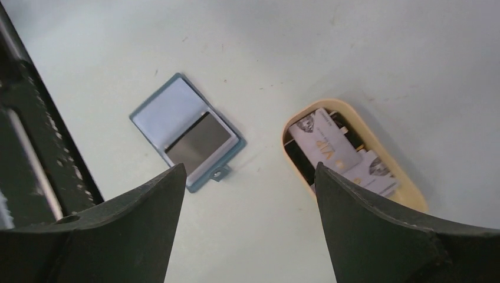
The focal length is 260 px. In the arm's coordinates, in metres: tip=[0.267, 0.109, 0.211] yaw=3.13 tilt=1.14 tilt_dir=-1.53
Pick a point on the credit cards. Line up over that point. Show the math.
Credit cards: at (330, 147)
Where the gripper would land: (266, 190)
Offset right in the picture ≈ 0.082 m
Offset up in the picture ≈ 0.051 m
Picture right, in the arm's axes = (cos(yaw), sin(yaw)) = (cos(3.13), sin(3.13)) = (-1.000, 0.012)
Picture up, in the arm's axes = (-sin(yaw), cos(yaw)) = (-0.012, -1.000)
Move = offset right × picture right + offset up × picture up = 0.082 × (-1.000, 0.012) + 0.051 × (-0.012, -1.000) = (-0.083, -0.050) m
New position = tip + move = (0.267, 0.109) + (-0.083, -0.050) = (0.184, 0.059) m
Distance to move = √((-0.083)² + (-0.050)²) = 0.097 m
Lined up to begin with (within 0.02 m)? 0.097 ≥ 0.02, so no
